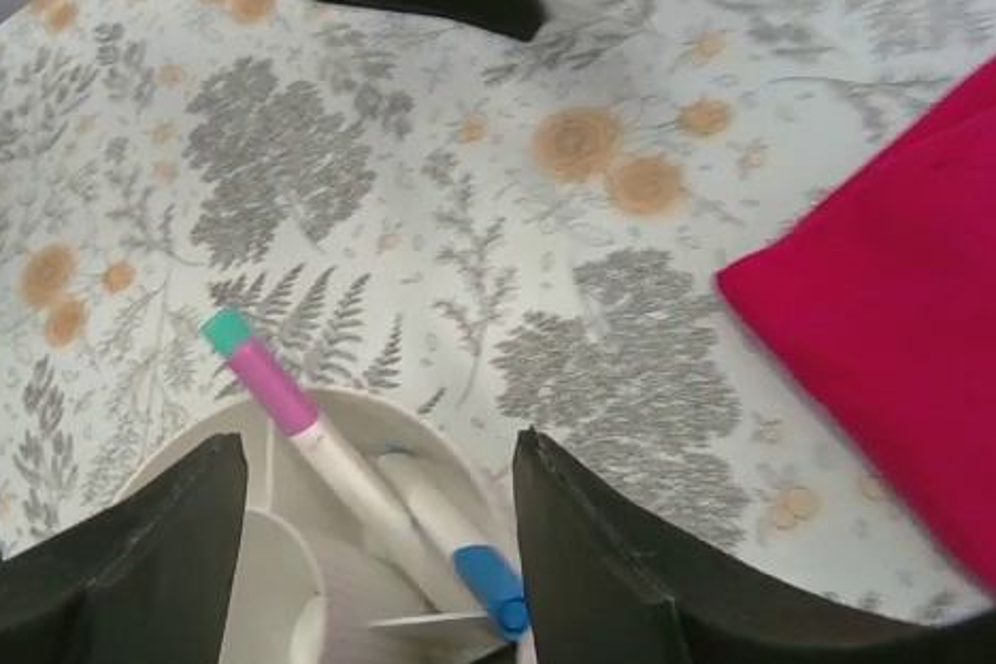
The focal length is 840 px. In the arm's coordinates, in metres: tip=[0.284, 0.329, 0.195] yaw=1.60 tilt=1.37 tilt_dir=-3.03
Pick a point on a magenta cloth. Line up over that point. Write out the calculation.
Magenta cloth: pixel (911, 303)
Spot straight below the gripper: (497, 552)
Error right in the image ≈ 0.124 m
Error up in the image ≈ 0.086 m
Image right, in the arm's axes = (cos(yaw), sin(yaw)) = (cos(1.60), sin(1.60)) = (-0.029, 1.000)
Image up, in the arm's axes = (-sin(yaw), cos(yaw)) = (-1.000, -0.029)
Move = error right · image right + error up · image up = 0.124 · (-0.029, 1.000) + 0.086 · (-1.000, -0.029) = (-0.090, 0.122) m
Goal = tip + move = (0.284, 0.329) + (-0.090, 0.122) = (0.194, 0.451) m
Length of the move = √((-0.090)² + 0.122²) = 0.152 m
Lined up to begin with (within 0.02 m)? 0.152 ≥ 0.02, so no
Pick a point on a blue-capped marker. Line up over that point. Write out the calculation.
Blue-capped marker: pixel (450, 528)
Spot straight below the gripper: (497, 552)
Error right in the image ≈ -0.017 m
Error up in the image ≈ 0.011 m
Image right, in the arm's axes = (cos(yaw), sin(yaw)) = (cos(1.60), sin(1.60)) = (-0.029, 1.000)
Image up, in the arm's axes = (-sin(yaw), cos(yaw)) = (-1.000, -0.029)
Move = error right · image right + error up · image up = -0.017 · (-0.029, 1.000) + 0.011 · (-1.000, -0.029) = (-0.011, -0.017) m
Goal = tip + move = (0.284, 0.329) + (-0.011, -0.017) = (0.273, 0.312) m
Length of the move = √((-0.011)² + (-0.017)²) = 0.02025 m
Lined up to begin with (within 0.02 m)? 0.02025 ≥ 0.02, so no
